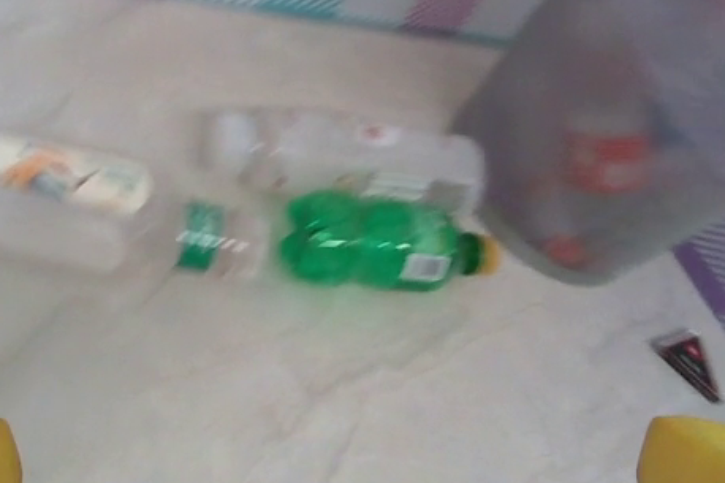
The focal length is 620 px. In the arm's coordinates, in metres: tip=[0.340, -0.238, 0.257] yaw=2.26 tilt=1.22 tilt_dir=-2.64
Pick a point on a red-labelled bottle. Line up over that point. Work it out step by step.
Red-labelled bottle: at (602, 160)
Spot straight below the gripper: below the picture
Offset right in the picture ≈ 0.264 m
Offset up in the picture ≈ 0.276 m
Picture right, in the arm's axes = (cos(yaw), sin(yaw)) = (cos(2.26), sin(2.26)) = (-0.636, 0.772)
Picture up, in the arm's axes = (-sin(yaw), cos(yaw)) = (-0.772, -0.636)
Move = offset right × picture right + offset up × picture up = 0.264 × (-0.636, 0.772) + 0.276 × (-0.772, -0.636) = (-0.381, 0.028) m
Target = tip + move = (0.340, -0.238) + (-0.381, 0.028) = (-0.041, -0.210) m
Length of the move = √((-0.381)² + 0.028²) = 0.382 m
Lined up already (within 0.02 m)? 0.382 ≥ 0.02, so no
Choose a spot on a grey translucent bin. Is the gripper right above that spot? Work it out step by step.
Grey translucent bin: at (665, 73)
Spot straight below the gripper: below the picture
Offset right in the picture ≈ 0.232 m
Offset up in the picture ≈ 0.262 m
Picture right, in the arm's axes = (cos(yaw), sin(yaw)) = (cos(2.26), sin(2.26)) = (-0.636, 0.772)
Picture up, in the arm's axes = (-sin(yaw), cos(yaw)) = (-0.772, -0.636)
Move = offset right × picture right + offset up × picture up = 0.232 × (-0.636, 0.772) + 0.262 × (-0.772, -0.636) = (-0.350, 0.012) m
Target = tip + move = (0.340, -0.238) + (-0.350, 0.012) = (-0.010, -0.226) m
Length of the move = √((-0.350)² + 0.012²) = 0.350 m
Lined up (within 0.02 m)? 0.350 ≥ 0.02, so no
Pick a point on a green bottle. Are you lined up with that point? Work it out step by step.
Green bottle: at (372, 239)
Spot straight below the gripper: below the picture
Offset right in the picture ≈ 0.118 m
Offset up in the picture ≈ 0.208 m
Picture right, in the arm's axes = (cos(yaw), sin(yaw)) = (cos(2.26), sin(2.26)) = (-0.636, 0.772)
Picture up, in the arm's axes = (-sin(yaw), cos(yaw)) = (-0.772, -0.636)
Move = offset right × picture right + offset up × picture up = 0.118 × (-0.636, 0.772) + 0.208 × (-0.772, -0.636) = (-0.236, -0.041) m
Target = tip + move = (0.340, -0.238) + (-0.236, -0.041) = (0.104, -0.279) m
Length of the move = √((-0.236)² + (-0.041)²) = 0.240 m
Lined up (within 0.02 m)? 0.240 ≥ 0.02, so no
